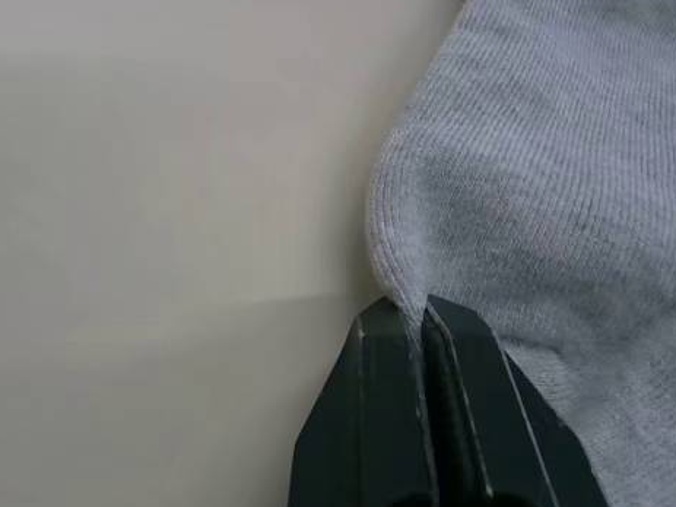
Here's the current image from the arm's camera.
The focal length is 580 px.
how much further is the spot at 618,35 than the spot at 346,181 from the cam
2.8 centimeters.
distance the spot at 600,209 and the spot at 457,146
2.9 centimeters.
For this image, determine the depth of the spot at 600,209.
10.3 centimeters.
